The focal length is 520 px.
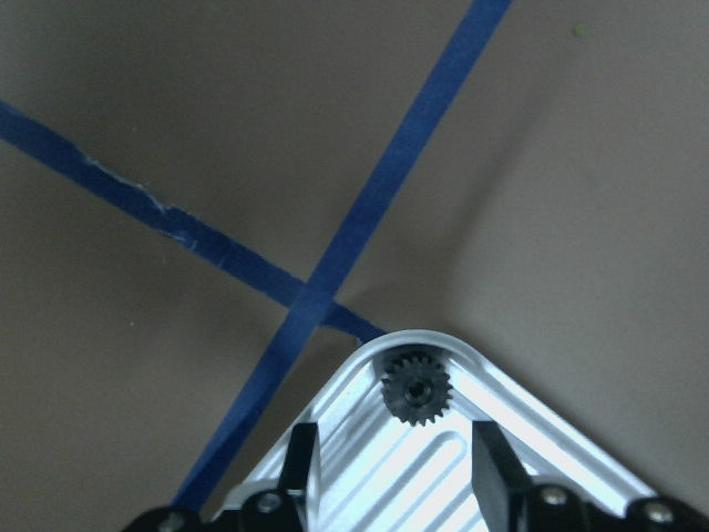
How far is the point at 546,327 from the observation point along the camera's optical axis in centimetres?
17.0

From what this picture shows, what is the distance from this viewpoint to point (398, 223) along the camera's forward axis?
0.162 m

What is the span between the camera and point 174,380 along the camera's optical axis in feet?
0.552

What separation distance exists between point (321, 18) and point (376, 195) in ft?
0.178

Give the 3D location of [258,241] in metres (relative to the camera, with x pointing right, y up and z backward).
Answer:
(-0.031, 0.008, -0.162)

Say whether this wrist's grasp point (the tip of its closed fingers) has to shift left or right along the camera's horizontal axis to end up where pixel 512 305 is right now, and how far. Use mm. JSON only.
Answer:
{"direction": "right", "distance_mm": 39}

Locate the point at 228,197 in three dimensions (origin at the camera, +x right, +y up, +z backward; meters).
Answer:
(-0.040, 0.021, -0.159)

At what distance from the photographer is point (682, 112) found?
0.160 metres

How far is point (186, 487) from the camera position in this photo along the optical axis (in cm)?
17.5

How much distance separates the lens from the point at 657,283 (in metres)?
0.169

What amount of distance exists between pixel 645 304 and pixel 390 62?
0.114 metres

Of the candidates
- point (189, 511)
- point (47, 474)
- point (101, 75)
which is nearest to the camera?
point (189, 511)

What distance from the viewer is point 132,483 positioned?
0.174 meters

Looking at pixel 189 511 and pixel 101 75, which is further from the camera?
pixel 101 75

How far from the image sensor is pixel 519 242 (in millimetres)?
165

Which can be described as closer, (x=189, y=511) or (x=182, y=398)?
(x=189, y=511)

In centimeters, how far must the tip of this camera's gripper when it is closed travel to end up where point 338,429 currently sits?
2.1

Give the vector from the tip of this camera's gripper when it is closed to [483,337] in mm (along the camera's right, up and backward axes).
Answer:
(30, 34, -10)

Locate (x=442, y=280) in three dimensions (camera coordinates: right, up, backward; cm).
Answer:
(2.8, -0.5, -16.6)

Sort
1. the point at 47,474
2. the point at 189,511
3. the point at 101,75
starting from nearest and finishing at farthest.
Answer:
the point at 189,511 → the point at 101,75 → the point at 47,474

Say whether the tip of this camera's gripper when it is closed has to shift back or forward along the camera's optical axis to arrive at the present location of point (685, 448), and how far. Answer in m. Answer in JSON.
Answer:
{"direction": "forward", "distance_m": 0.020}

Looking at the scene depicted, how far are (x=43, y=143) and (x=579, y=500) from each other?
17.2 cm

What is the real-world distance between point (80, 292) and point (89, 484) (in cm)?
6.7

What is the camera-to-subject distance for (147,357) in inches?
6.56

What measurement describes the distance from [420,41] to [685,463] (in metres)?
0.170

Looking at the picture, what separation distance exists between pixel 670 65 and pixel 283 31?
119mm
